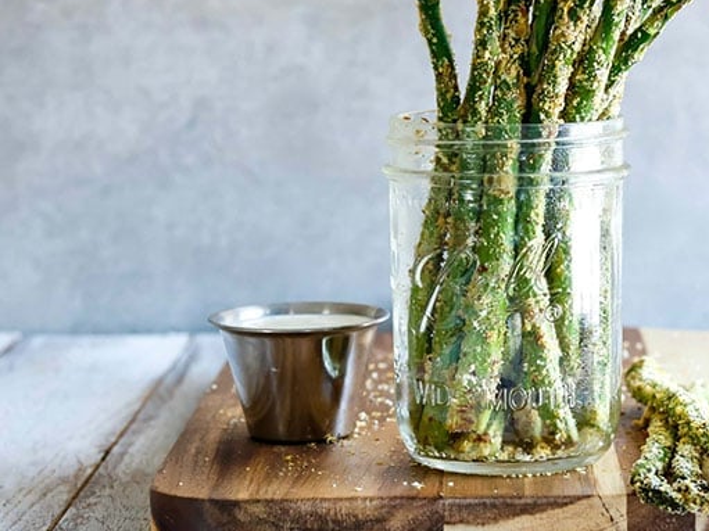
Prompt: What's the range from the camera to the glass mason jar at (507, 293), in inches? Answer in JSON.
Response: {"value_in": 27.6}

Prompt: What is the true 3D distance from the glass mason jar at (507, 293) to the breaded asparagus spear at (497, 212), in inches? Answer in JSON.
Response: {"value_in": 1.1}

Prompt: So how far away from us is the breaded asparagus spear at (497, 212) in this picture, in inches? Answer in JSON.
Response: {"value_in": 27.5}

